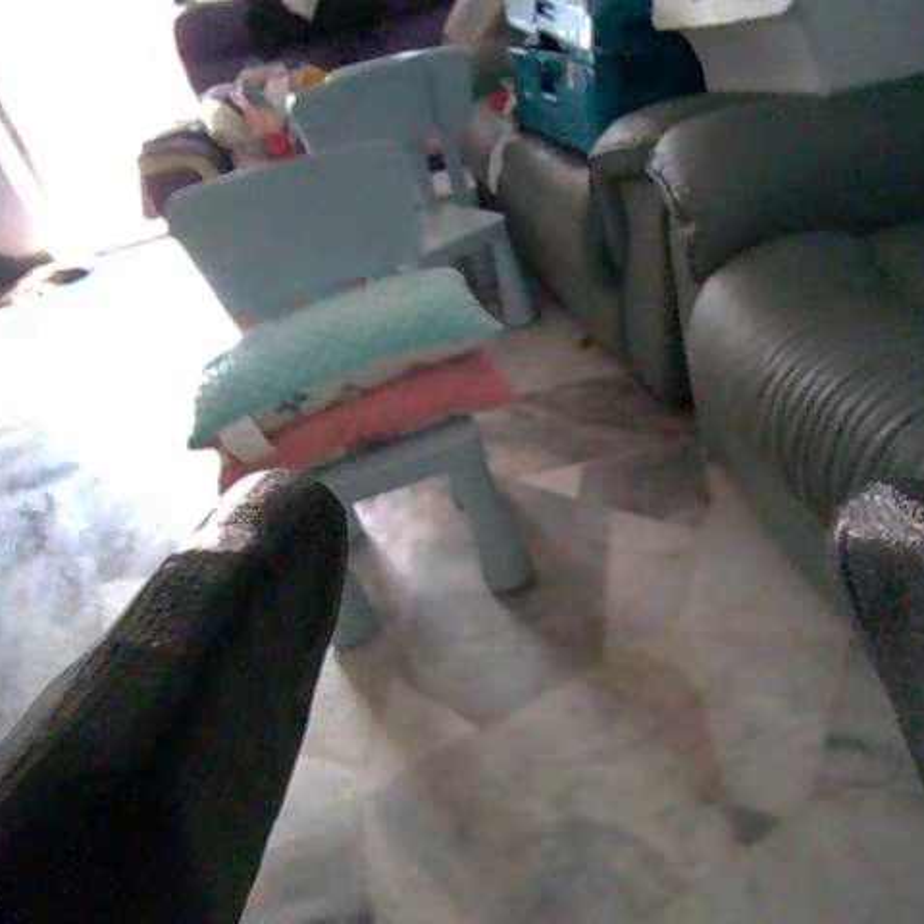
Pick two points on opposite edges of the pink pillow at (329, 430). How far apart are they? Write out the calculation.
True size ≈ 39.4 cm
Opposite edges: (221, 467), (498, 373)
Size in the image = √((498 − 221)² + (467 − 373)²) = 293 px
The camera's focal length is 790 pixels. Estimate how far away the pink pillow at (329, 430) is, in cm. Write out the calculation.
Depth = focal length × true size / size in the image = 790 × 39.4 / 293 = 106.2 cm
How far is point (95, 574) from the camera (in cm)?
150.7
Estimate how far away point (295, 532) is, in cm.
8.6
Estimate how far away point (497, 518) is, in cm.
119.0
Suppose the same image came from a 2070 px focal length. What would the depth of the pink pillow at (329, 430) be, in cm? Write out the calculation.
Depth = focal length × true size / size in the image = 2070 × 39.4 / 293 = 278.4 cm
